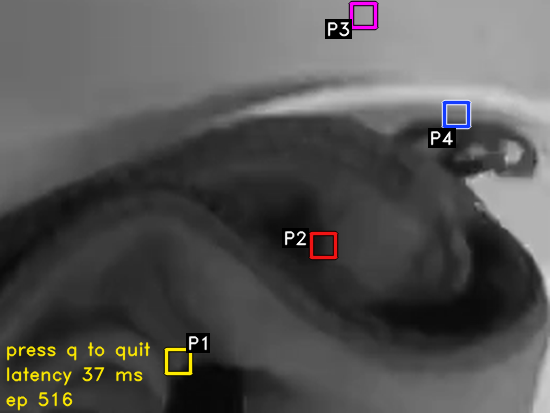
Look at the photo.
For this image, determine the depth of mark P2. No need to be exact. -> about 6 inches
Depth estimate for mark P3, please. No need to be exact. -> about 7 inches
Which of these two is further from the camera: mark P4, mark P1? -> mark P4
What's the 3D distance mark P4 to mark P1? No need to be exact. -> about 3 inches
